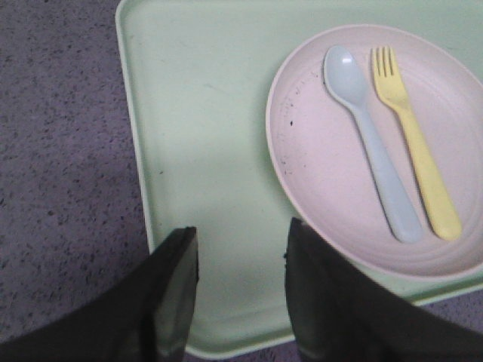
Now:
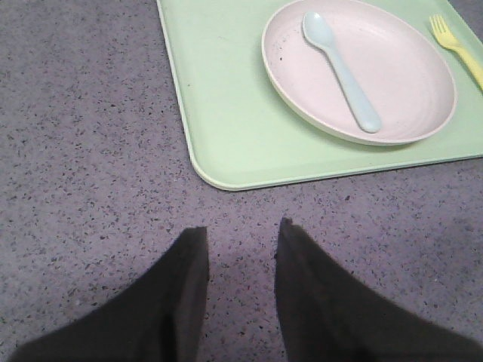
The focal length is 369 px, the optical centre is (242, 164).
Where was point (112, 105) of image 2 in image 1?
[50, 213]
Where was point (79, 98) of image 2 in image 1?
[1, 204]
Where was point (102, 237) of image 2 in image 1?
out of view
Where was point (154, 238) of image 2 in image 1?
out of view
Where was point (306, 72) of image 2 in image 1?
[324, 141]
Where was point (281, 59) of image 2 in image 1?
[291, 123]
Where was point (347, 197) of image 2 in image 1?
hidden
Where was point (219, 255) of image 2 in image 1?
out of view
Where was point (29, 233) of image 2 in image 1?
out of view
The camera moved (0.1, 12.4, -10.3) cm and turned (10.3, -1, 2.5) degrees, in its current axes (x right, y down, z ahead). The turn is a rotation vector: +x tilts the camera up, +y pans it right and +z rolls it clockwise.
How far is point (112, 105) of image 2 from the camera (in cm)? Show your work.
In image 1: (50, 213)
Lens distortion: small
With the camera's turn undone = (50, 213) rotated by (-10.3, 1, -2.5) degrees = (54, 291)
Shift in y = 291 - 105 = 186 px
Pixels from centre = 291 - 164 = 127 px
Depth = (focal length * move down - pixels from centre * move ahead) / shift = (369 * 12.4 - 127 * (-10.3)) / 186 = (4575.6 - (-1308.1)) / 186 = 5883.7 / 186 = 31.6 cm
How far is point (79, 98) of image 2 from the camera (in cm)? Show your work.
In image 1: (1, 204)
Lens distortion: small
With the camera's turn undone = (1, 204) rotated by (-10.3, 1, -2.5) degrees = (4, 283)
Shift in y = 283 - 98 = 185 px
Pixels from centre = 283 - 164 = 119 px
Depth = (focal length * move down - pixels from centre * move ahead) / shift = (369 * 12.4 - 119 * (-10.3)) / 185 = (4575.6 - (-1225.7)) / 185 = 5801.3 / 185 = 31.4 cm
